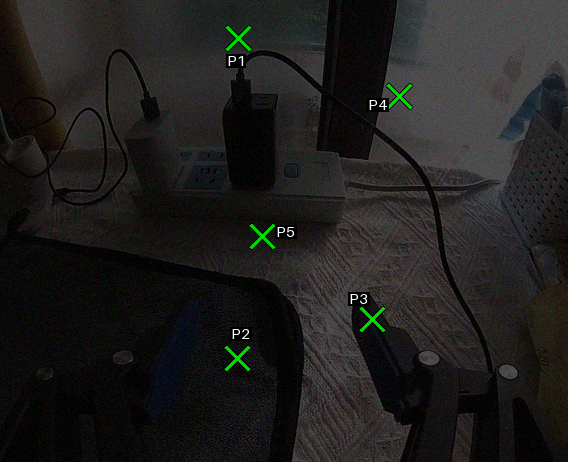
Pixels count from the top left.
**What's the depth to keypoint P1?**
32.8 centimeters

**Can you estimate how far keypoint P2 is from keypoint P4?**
37.7 centimeters

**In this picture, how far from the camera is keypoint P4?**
35.4 centimeters

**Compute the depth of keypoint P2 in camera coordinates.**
15.8 centimeters

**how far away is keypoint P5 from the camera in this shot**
23.2 centimeters

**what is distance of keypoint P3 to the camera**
9.9 centimeters

